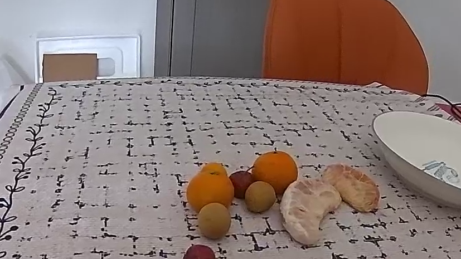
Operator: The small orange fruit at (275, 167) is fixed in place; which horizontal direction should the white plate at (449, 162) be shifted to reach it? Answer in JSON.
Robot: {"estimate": "left"}
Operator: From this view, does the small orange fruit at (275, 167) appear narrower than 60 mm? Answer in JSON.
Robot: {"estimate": true}
